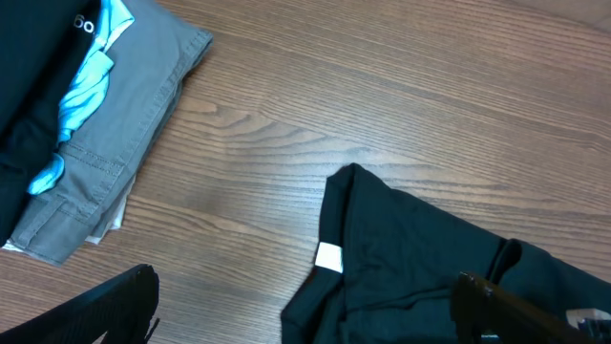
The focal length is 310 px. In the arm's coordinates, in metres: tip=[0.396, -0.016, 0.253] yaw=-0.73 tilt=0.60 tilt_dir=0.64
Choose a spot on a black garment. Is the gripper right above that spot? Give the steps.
Black garment: at (378, 304)
Where the gripper would land: (273, 231)
Gap right in the image: about 0.121 m
Gap up in the image: about -0.080 m
Image right, in the arm's axes = (cos(yaw), sin(yaw)) = (cos(-0.73), sin(-0.73)) = (0.745, -0.667)
Image up, in the arm's axes = (-sin(yaw), cos(yaw)) = (0.667, 0.745)
Move = gap right * image right + gap up * image up = 0.121 * (0.745, -0.667) + (-0.080) * (0.667, 0.745) = (0.037, -0.140) m
Goal = tip + move = (0.396, -0.016) + (0.037, -0.140) = (0.433, -0.156) m
Length of the move = sqrt(0.037^2 + (-0.140)^2) = 0.145 m
Lined up (within 0.02 m)? 0.145 >= 0.02, so no
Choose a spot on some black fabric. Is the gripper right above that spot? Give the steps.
Black fabric: at (29, 139)
Where the gripper would land: (273, 231)
Gap right in the image: about -0.198 m
Gap up in the image: about 0.075 m
Image right, in the arm's axes = (cos(yaw), sin(yaw)) = (cos(-0.73), sin(-0.73)) = (0.745, -0.667)
Image up, in the arm's axes = (-sin(yaw), cos(yaw)) = (0.667, 0.745)
Move = gap right * image right + gap up * image up = -0.198 * (0.745, -0.667) + 0.075 * (0.667, 0.745) = (-0.097, 0.188) m
Goal = tip + move = (0.396, -0.016) + (-0.097, 0.188) = (0.299, 0.172) m
Length of the move = sqrt((-0.097)^2 + 0.188^2) = 0.212 m
Lined up (within 0.02 m)? 0.212 >= 0.02, so no
